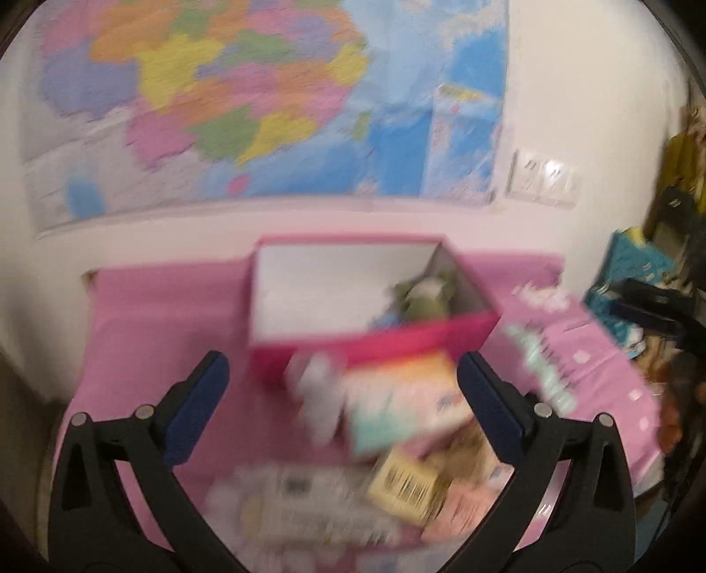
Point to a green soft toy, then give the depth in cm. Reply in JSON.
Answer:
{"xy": [424, 295], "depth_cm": 36.1}

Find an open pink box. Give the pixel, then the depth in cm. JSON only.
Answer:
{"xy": [375, 342], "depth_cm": 24.8}

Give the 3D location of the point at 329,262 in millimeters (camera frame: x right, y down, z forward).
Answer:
(-18, -21, 394)

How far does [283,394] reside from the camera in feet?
0.929

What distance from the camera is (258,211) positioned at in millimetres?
374

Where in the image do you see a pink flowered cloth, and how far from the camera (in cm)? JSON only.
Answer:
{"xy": [146, 326], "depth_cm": 33.7}

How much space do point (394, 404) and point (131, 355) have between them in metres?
0.352

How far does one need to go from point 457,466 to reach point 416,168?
0.384 m

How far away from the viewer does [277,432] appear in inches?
9.56

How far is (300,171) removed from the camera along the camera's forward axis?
0.351 metres

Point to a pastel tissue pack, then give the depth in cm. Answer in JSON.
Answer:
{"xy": [397, 406], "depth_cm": 22.2}

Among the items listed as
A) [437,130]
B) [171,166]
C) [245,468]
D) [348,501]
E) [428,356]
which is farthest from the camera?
[437,130]

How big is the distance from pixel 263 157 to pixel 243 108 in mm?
76

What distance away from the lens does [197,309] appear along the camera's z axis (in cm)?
38.4

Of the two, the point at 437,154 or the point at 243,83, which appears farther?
the point at 437,154

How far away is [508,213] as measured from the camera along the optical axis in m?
0.439

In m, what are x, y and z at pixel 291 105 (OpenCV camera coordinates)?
(-0.065, -0.221, 0.295)

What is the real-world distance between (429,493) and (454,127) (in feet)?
1.502

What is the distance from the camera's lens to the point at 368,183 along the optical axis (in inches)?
14.80

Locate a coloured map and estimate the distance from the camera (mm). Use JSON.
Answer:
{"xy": [265, 102], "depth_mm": 286}

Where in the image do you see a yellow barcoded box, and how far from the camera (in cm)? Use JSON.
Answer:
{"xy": [404, 485], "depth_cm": 17.5}

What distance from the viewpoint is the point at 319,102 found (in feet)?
0.979

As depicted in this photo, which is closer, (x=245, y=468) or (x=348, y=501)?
(x=348, y=501)
